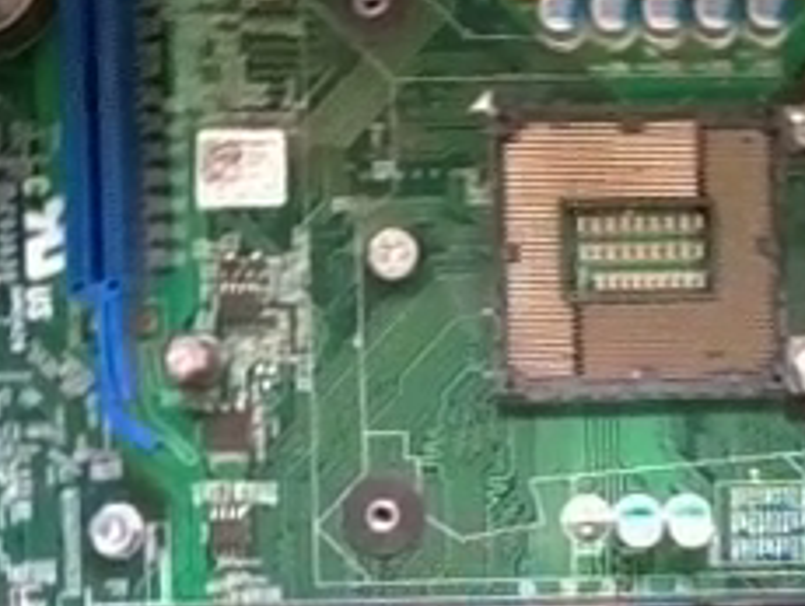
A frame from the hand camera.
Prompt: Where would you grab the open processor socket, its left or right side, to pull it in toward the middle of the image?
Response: left

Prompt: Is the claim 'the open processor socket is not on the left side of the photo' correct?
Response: yes

